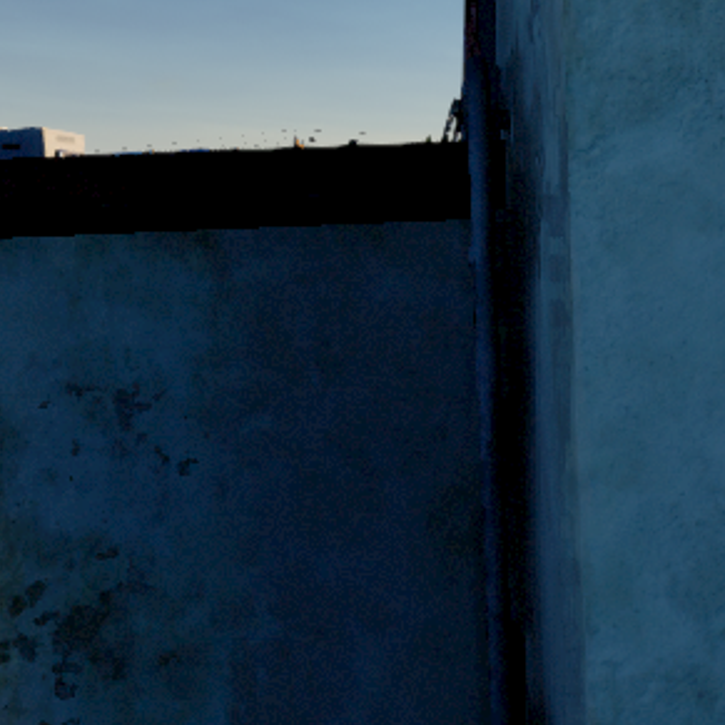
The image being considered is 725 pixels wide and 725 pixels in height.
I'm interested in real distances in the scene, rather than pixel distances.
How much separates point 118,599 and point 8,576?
1.26 feet

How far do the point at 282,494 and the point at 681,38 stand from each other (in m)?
2.23

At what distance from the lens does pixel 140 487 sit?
301 centimetres

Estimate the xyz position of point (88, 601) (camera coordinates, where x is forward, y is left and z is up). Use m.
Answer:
(3.11, 0.91, -0.78)

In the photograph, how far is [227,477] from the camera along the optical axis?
2965 mm

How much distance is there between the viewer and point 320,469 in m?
2.92

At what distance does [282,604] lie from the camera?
9.95ft

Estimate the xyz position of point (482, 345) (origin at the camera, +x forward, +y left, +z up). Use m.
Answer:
(2.01, -0.31, 0.05)

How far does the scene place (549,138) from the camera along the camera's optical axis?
1.30m

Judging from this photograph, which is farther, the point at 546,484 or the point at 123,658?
the point at 123,658

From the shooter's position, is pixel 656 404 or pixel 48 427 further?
pixel 48 427

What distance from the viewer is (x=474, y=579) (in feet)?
9.63

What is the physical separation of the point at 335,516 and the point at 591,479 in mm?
1848

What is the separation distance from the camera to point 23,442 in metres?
3.03

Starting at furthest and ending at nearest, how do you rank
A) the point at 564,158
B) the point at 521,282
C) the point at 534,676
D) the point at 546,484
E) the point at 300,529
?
the point at 300,529 → the point at 534,676 → the point at 521,282 → the point at 546,484 → the point at 564,158

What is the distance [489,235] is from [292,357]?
3.60 feet

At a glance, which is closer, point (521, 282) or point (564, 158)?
point (564, 158)

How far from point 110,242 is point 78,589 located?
3.95ft

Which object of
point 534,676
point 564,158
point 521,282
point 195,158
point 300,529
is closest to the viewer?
point 564,158

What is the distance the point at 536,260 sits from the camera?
1643 millimetres

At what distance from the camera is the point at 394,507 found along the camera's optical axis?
2.92 meters

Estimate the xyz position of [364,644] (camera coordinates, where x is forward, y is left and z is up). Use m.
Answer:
(3.03, -0.04, -0.95)

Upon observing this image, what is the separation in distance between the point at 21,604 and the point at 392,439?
1.40 meters
